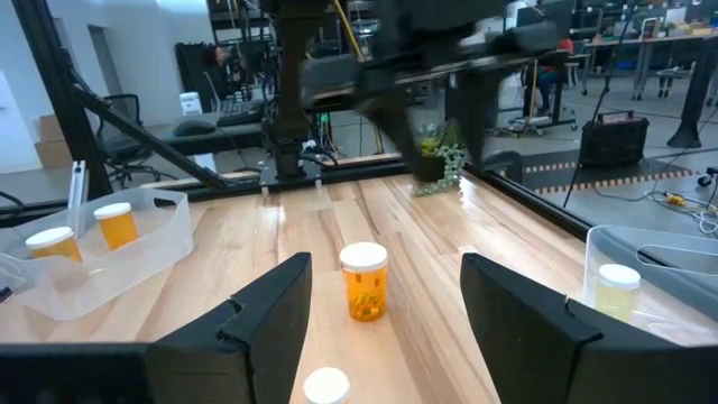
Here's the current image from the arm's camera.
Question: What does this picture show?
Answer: A wrist-camera view shows a wooden table with white-capped pill bottles and clear plastic bins, with robot equipment above it and a busy workspace behind.

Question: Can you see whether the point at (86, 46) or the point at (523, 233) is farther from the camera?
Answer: point at (86, 46)

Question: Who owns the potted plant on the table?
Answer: The photo doesn't show who owns the plant, so I can't tell.

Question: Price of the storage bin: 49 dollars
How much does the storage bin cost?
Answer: 49 dollars

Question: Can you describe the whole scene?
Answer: Dark gripper fingers reach over a light wooden tabletop toward an orange bottle with a white lid, and clear plastic bins holding more bottles sit on either side. Another dark robot arm hangs over the far part of the table near a small green plant. Behind it is a bright indoor workspace with desks, chairs, cables and people.

